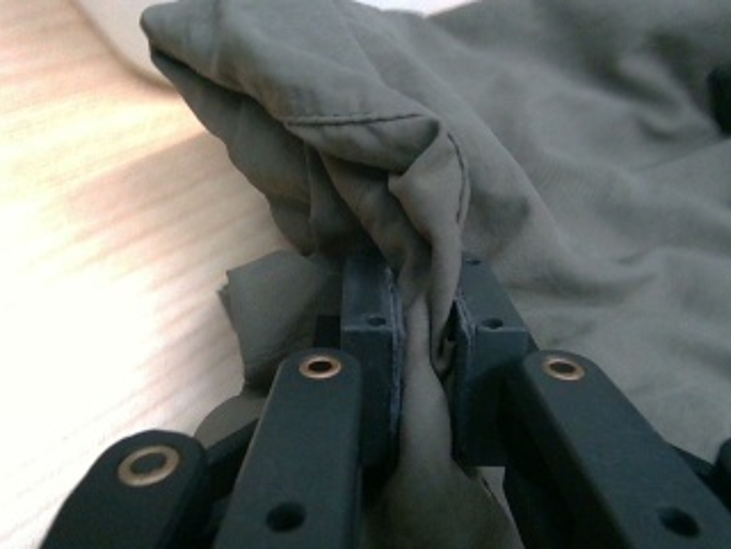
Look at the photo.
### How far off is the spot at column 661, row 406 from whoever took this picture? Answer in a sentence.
Relative to the camera, the spot at column 661, row 406 sits at a depth of 4.8 in.

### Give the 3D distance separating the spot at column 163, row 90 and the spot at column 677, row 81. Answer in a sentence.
The real-world distance between the spot at column 163, row 90 and the spot at column 677, row 81 is approximately 7.3 in.

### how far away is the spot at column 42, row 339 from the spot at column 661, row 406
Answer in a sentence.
The Euclidean distance from the spot at column 661, row 406 to the spot at column 42, row 339 measures 6.1 in.

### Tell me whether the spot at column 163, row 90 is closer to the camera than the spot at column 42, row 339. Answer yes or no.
no

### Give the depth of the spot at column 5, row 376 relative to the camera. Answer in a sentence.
In camera coordinates, the spot at column 5, row 376 has a depth of 4.6 in.

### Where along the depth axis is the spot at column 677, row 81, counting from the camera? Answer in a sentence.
The distance between the lens and the spot at column 677, row 81 is 7.1 in.

